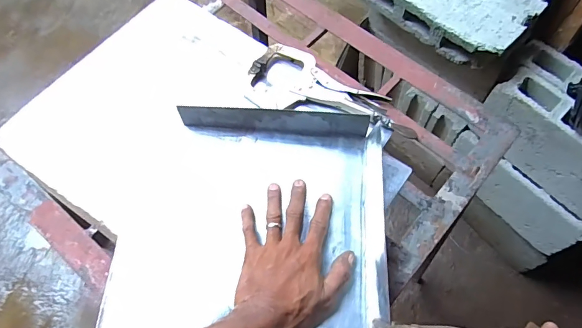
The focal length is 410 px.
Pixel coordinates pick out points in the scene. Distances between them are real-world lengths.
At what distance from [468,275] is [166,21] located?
118.6cm

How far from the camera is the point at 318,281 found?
0.450m

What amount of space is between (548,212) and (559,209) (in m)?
0.037

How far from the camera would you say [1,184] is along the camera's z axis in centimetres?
56.6

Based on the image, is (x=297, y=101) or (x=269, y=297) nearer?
(x=269, y=297)

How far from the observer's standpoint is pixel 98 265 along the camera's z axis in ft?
1.681

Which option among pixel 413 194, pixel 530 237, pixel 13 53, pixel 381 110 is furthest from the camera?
pixel 13 53

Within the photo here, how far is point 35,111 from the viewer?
2.001ft

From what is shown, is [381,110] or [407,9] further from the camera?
[407,9]

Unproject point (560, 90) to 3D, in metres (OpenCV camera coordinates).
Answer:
(0.610, -0.165, 0.888)

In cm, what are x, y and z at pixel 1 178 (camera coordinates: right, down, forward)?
(-38.7, 2.0, 57.4)

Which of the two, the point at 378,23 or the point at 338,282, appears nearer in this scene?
the point at 338,282

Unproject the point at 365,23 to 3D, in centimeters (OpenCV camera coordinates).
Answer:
(21.9, -41.1, 119.5)

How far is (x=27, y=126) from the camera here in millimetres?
603

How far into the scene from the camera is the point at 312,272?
45.5 centimetres

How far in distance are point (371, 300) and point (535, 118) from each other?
668 millimetres

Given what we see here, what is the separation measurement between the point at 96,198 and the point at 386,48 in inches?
18.88

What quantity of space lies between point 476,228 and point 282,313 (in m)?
1.100

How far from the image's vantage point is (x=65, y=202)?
0.551 meters

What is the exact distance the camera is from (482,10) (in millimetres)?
874

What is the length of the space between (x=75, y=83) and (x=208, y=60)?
19.3 cm

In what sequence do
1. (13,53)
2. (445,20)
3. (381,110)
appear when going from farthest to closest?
(13,53) > (445,20) > (381,110)

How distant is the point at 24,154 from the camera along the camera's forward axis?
0.591 meters
